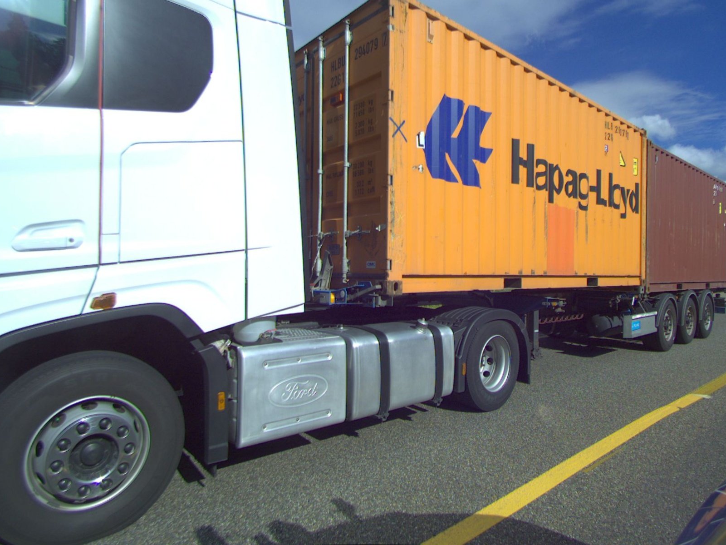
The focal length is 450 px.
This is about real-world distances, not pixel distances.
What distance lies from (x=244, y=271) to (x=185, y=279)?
15.4 inches

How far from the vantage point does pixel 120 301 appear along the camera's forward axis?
2.48 m

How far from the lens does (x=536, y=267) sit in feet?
17.5

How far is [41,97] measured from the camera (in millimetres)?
2212

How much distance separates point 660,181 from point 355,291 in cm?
693

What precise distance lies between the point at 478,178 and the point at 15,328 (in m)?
3.94

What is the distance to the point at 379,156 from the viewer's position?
4.10 m

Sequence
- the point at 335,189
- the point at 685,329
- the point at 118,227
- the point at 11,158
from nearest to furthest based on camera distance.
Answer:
1. the point at 11,158
2. the point at 118,227
3. the point at 335,189
4. the point at 685,329

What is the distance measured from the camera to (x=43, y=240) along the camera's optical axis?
7.48 ft

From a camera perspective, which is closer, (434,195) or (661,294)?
(434,195)

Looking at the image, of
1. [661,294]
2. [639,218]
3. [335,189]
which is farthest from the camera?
[661,294]

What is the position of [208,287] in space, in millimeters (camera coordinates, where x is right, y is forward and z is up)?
(-969, 2851, -90)

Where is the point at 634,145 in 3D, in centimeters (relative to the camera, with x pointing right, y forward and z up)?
(440, 722, 198)

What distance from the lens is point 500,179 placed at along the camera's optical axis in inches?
191

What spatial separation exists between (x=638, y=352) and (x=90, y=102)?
29.5 feet

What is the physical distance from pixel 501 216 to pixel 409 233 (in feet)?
4.93

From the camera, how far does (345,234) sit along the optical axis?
446cm

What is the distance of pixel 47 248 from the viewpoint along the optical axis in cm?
230

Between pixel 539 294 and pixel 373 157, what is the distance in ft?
12.3

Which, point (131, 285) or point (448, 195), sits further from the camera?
point (448, 195)

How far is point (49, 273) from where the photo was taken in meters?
2.34

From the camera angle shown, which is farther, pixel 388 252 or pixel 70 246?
pixel 388 252

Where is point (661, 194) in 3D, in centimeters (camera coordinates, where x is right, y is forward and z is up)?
(541, 809, 136)
